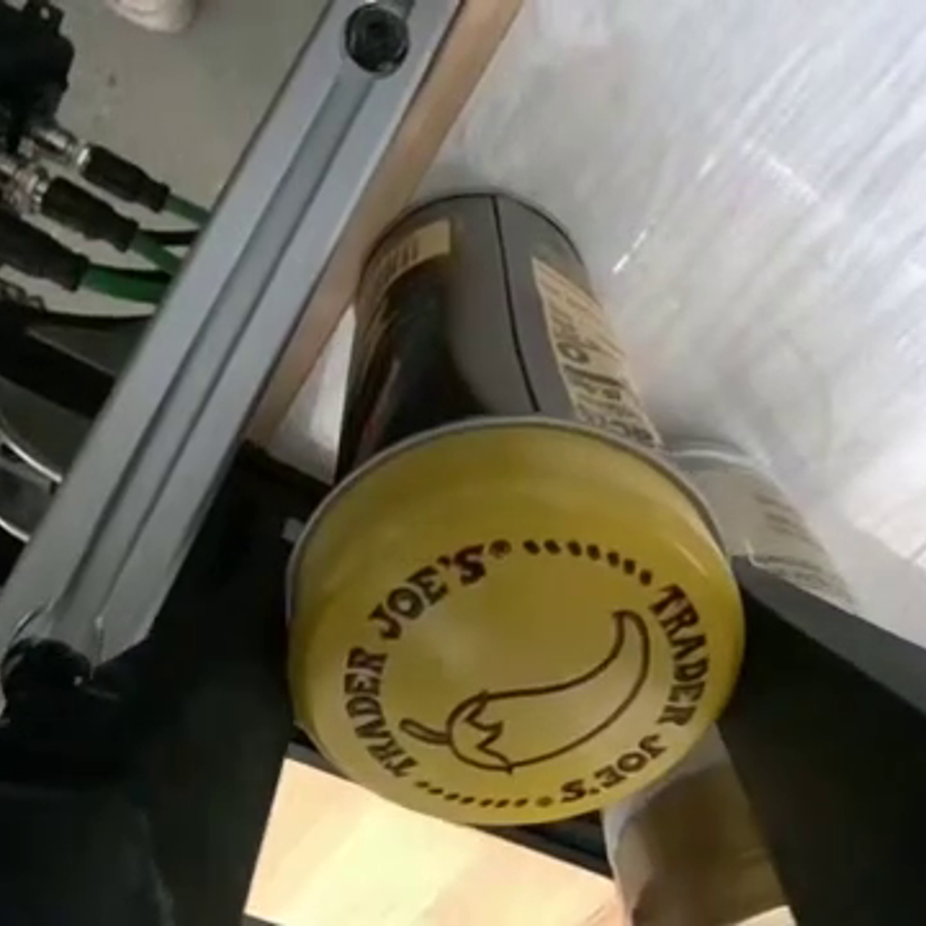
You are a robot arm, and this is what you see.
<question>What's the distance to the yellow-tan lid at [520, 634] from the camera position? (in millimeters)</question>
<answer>The yellow-tan lid at [520, 634] is at a depth of 85 mm.</answer>
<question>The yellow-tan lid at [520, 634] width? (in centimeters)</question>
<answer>The yellow-tan lid at [520, 634] has a width of 4.7 cm.</answer>
